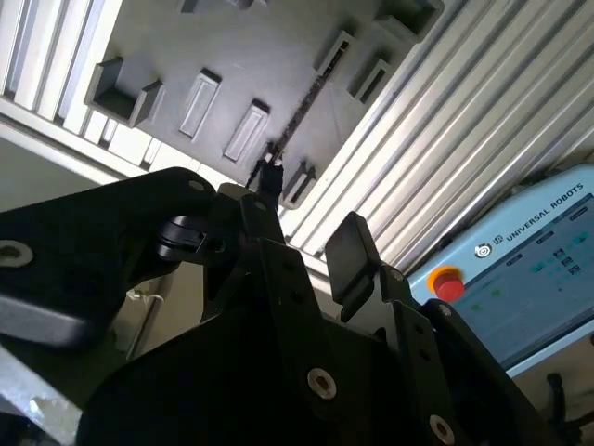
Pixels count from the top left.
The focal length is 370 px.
Q: gripper aperture needed for the red button?
A. 2.6 cm
B. 1.4 cm
A: A.
Q: Find the distance between the red button and the camera.
A. 36.8 cm
B. 219.4 cm
C. 121.0 cm
D. 66.7 cm
A: A.
